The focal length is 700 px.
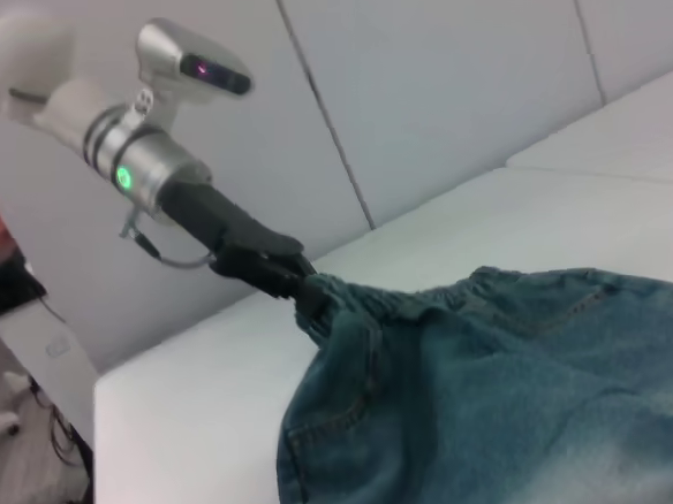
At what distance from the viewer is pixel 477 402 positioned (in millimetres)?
421

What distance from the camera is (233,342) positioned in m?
0.762

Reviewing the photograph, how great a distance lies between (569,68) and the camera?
3.098 ft

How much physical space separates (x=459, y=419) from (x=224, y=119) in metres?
0.519

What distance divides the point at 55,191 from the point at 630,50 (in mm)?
769

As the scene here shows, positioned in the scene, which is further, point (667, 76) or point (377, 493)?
point (667, 76)

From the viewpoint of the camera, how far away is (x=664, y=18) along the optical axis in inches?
38.20

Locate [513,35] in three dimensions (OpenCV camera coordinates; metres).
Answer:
(0.228, -0.280, 0.904)

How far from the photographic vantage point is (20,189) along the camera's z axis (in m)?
0.776

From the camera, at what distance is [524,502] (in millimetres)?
343

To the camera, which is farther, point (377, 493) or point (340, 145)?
point (340, 145)

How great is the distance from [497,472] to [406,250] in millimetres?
446

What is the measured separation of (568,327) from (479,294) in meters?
0.086

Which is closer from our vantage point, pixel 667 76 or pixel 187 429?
pixel 187 429

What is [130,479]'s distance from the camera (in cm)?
57.3

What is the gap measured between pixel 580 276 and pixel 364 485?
0.227 m

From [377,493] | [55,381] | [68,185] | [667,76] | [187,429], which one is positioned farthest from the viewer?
[55,381]

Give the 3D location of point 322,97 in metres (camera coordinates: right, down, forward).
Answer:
(-0.017, -0.188, 0.850)

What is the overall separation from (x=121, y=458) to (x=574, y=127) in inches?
28.21

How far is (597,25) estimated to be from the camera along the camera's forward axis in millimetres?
938

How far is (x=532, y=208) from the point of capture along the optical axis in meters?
0.747

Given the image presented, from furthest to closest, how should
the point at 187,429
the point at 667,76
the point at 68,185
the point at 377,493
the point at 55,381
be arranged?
1. the point at 55,381
2. the point at 667,76
3. the point at 68,185
4. the point at 187,429
5. the point at 377,493

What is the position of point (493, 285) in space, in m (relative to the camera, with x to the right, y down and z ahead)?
(0.123, 0.027, 0.544)
